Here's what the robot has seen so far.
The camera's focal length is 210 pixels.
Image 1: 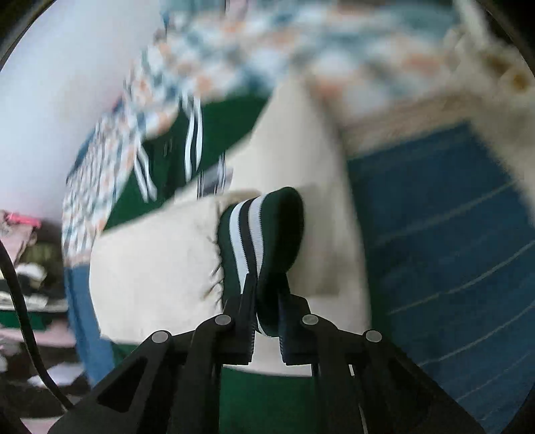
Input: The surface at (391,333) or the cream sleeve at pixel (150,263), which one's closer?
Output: The surface at (391,333).
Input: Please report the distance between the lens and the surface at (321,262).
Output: About 156mm.
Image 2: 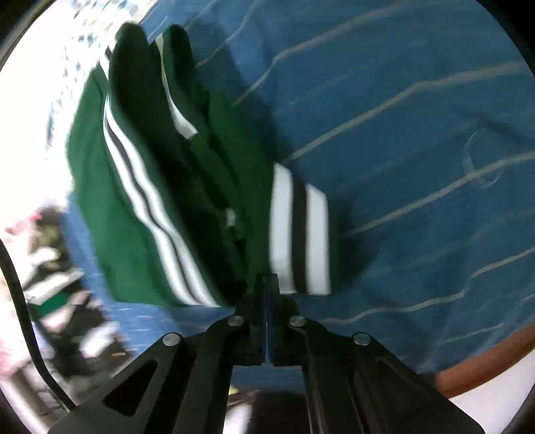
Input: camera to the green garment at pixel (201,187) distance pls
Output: About 116mm.
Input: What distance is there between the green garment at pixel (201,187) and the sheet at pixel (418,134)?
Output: About 128mm.
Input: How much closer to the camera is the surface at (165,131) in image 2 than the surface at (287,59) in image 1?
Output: 92mm.
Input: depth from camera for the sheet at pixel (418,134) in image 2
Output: About 76mm.
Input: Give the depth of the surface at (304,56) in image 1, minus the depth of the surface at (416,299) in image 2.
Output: 84mm.
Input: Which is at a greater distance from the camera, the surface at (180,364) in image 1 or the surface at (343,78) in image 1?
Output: The surface at (343,78) in image 1.
